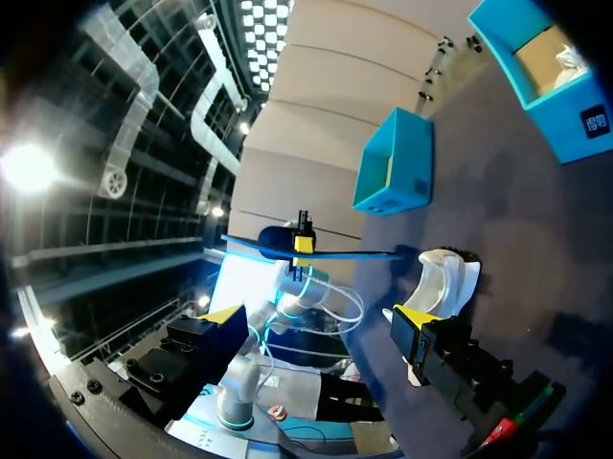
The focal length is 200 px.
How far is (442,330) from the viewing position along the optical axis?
63mm

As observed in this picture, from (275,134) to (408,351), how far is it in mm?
2181

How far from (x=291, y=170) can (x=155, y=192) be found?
3944 mm

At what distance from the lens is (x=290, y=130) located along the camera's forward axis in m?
1.924

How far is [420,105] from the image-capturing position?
1.961 m

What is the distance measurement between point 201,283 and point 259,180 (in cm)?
571.5

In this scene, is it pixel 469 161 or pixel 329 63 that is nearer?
pixel 469 161

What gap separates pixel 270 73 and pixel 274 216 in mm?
5040

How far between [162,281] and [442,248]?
238.57 inches

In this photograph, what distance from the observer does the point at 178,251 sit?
4.989 meters

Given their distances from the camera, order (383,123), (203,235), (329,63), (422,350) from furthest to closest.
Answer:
(203,235) → (329,63) → (383,123) → (422,350)

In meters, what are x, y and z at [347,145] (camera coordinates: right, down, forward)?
(0.289, -0.952, 1.986)

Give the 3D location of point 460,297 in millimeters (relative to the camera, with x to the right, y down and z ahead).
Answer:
(258, 115, 293)

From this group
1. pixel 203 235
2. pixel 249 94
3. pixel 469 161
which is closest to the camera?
pixel 469 161

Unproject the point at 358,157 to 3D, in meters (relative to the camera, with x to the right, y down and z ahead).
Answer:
(0.404, -0.816, 1.974)

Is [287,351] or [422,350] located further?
[287,351]

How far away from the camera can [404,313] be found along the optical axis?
93mm

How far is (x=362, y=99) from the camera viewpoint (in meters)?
1.972

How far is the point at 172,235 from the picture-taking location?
4640 mm

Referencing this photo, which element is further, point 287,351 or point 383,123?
point 287,351

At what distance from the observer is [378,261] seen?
2.624 feet

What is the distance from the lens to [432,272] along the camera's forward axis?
13.72 inches

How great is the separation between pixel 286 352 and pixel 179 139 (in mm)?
5077
